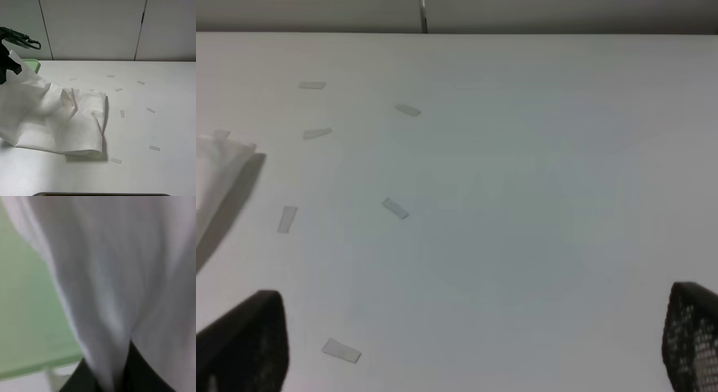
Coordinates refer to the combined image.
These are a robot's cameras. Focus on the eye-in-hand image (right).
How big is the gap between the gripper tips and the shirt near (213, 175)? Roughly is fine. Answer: 438 mm
